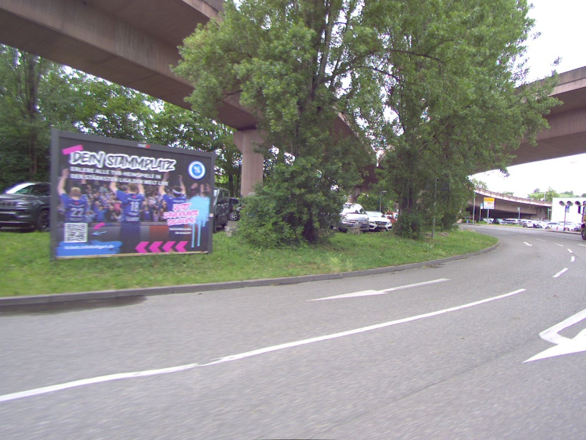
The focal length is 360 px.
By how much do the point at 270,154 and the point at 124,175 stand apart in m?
5.71

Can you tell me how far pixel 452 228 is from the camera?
2848 centimetres

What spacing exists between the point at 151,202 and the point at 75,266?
220 cm

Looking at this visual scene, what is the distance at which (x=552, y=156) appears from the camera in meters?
39.1

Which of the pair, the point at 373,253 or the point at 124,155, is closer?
the point at 124,155

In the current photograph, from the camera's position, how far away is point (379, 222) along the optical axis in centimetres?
2346

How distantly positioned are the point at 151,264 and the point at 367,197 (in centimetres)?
4542

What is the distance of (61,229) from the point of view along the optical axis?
804cm

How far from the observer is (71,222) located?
26.8ft

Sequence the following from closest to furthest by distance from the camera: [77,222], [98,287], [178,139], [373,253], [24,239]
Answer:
[98,287] < [77,222] < [24,239] < [373,253] < [178,139]

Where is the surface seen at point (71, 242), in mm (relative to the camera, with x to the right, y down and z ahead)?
(-4999, 478, 8201)

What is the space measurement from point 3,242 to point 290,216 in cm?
799

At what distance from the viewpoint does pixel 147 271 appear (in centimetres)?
842

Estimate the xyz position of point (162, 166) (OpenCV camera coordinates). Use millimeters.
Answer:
(-3341, -1313, 9326)

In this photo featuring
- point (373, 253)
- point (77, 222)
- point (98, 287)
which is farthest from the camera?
point (373, 253)

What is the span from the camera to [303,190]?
11.5m

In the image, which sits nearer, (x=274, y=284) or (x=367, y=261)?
(x=274, y=284)

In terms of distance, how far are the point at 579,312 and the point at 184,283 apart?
7350mm

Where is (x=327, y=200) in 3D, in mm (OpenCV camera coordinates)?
(1129, -606, 11612)

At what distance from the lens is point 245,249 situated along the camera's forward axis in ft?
35.9

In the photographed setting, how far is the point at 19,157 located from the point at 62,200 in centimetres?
2406

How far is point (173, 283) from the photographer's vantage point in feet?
23.7
